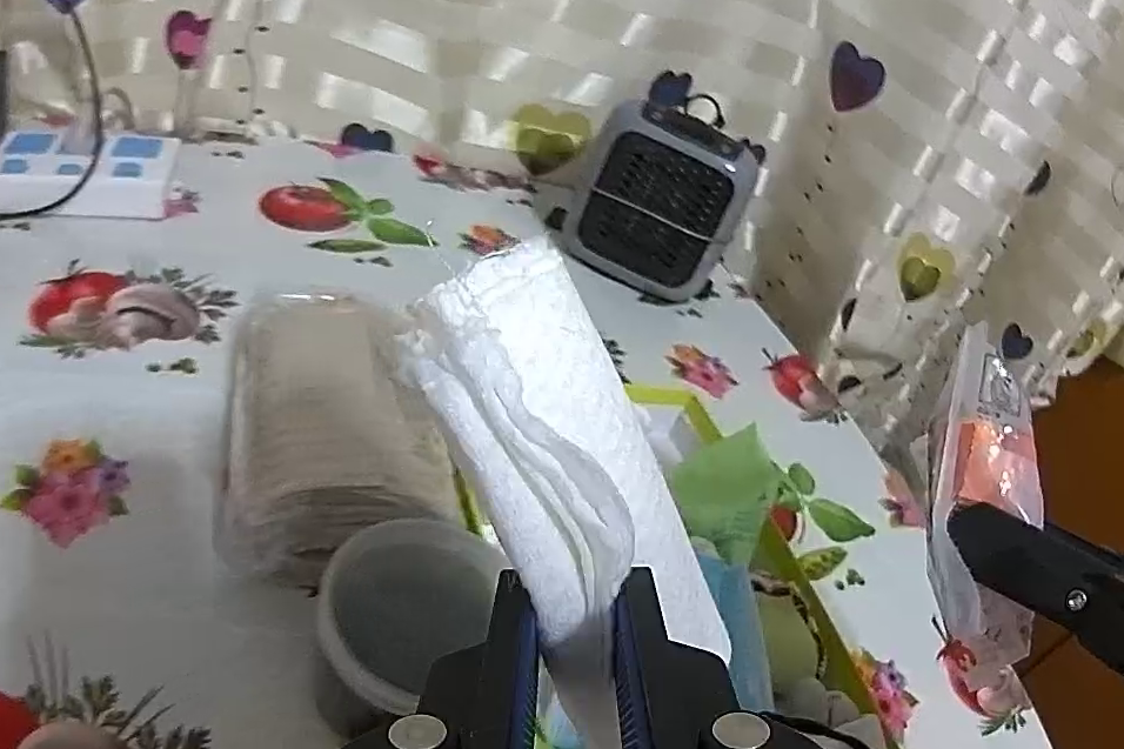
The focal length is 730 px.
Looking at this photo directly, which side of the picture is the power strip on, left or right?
Left

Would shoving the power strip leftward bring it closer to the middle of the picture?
No

